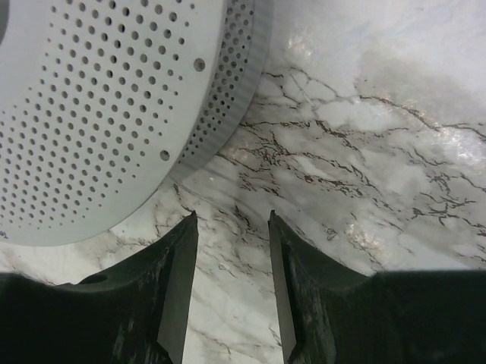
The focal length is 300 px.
Which direction, left or right from the camera's perspective, does the white perforated disc at 105,79 travel if someone pushes it directly away from the perforated flange at 248,17? left
If the camera image is displayed rotated a half-turn, which side, right or left, would the white perforated disc at 105,79 be on relative to the perforated flange at 248,17? right
If a radar at the camera scanned the scene, which of the perforated flange at 248,17 or the white perforated disc at 105,79 would give the longer echo delay? the perforated flange
